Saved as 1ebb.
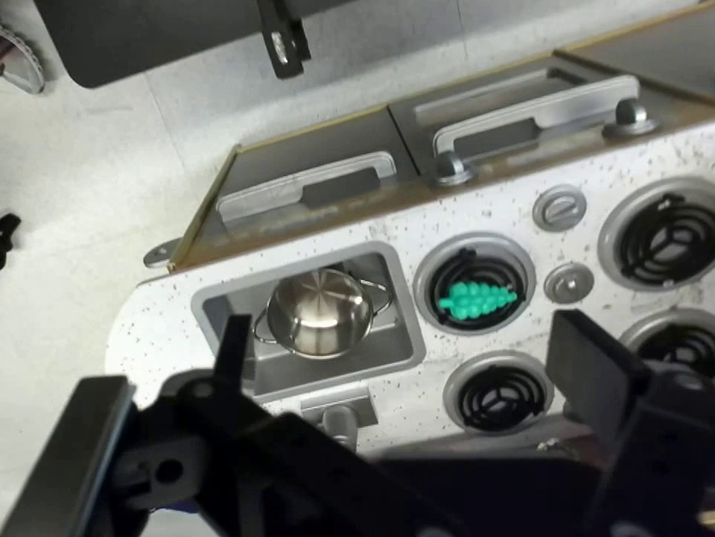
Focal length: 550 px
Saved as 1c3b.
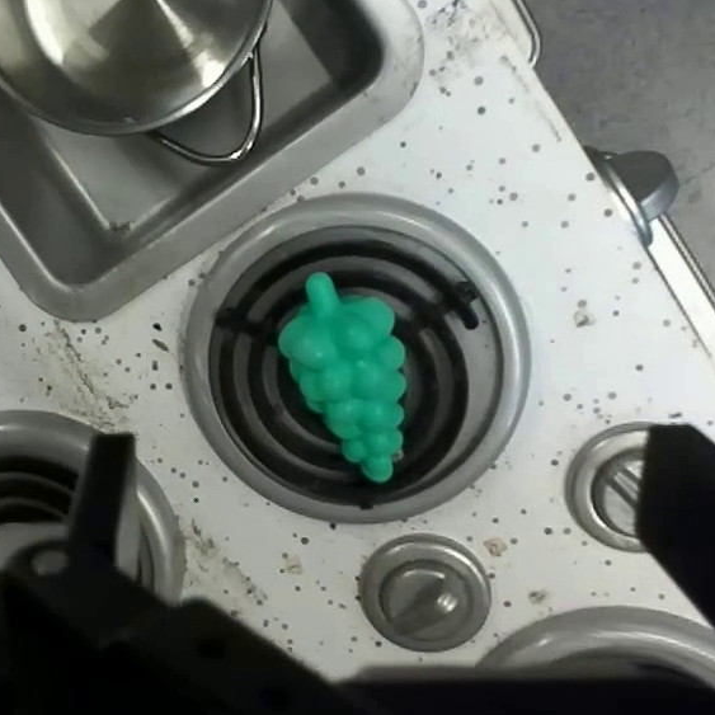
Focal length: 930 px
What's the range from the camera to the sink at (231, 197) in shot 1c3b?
Roughly 37.3 cm from the viewpoint.
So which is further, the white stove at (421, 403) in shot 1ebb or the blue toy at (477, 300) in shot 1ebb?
The white stove is the farther one.
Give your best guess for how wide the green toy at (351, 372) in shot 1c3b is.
Somewhere near 4.0 cm.
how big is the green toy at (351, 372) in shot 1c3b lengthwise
It measures roughly 7.7 cm.
